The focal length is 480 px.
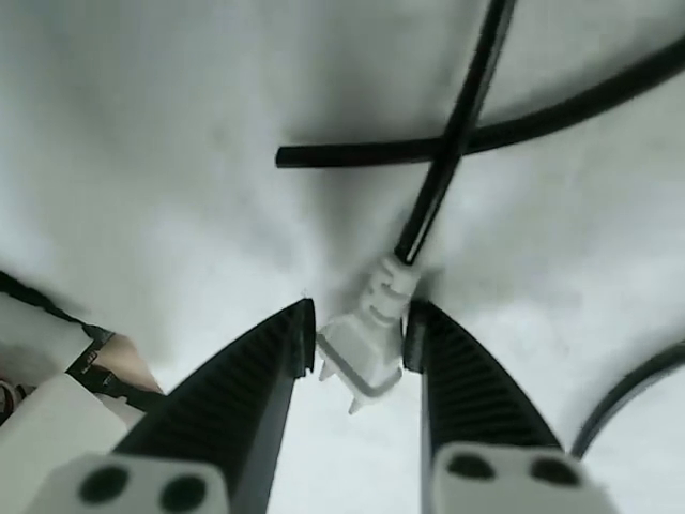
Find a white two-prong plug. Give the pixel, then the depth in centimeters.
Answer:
[363,345], 12.4 centimeters

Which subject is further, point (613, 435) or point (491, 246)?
point (613, 435)

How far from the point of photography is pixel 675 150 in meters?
0.09

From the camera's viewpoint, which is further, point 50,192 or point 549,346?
point 50,192

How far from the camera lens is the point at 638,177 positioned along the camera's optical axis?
0.09 meters

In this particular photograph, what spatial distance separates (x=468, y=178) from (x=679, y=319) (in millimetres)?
57

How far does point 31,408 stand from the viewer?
6.80 inches

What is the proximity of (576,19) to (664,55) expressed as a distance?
0.01 m

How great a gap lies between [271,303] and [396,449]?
0.07 metres

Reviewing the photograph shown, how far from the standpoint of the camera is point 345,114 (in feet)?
0.34

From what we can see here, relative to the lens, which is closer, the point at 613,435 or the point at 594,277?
the point at 594,277

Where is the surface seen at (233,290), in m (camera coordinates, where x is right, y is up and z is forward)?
(-0.031, -0.012, 0.146)

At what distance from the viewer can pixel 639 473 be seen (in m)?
0.14

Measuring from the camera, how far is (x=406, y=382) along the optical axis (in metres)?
0.15

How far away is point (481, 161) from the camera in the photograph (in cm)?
10.0

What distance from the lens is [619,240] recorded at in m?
0.10

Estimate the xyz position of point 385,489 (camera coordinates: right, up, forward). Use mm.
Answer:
(19, -93, 189)
